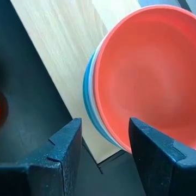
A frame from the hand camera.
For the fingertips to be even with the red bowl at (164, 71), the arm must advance 5.0 in.
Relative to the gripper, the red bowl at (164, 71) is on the right.
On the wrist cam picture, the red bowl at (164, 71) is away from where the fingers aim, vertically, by 0.3 in up.
